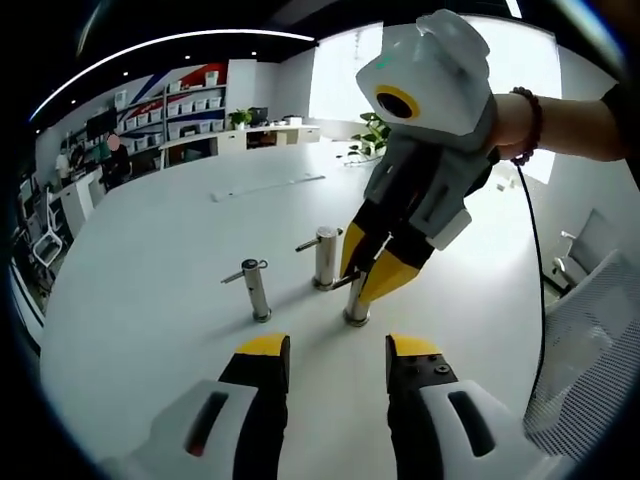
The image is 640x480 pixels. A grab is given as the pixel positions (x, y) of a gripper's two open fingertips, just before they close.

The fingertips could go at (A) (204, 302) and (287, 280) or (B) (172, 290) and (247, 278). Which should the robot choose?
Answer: A

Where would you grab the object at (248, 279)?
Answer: [[207, 301], [287, 286]]

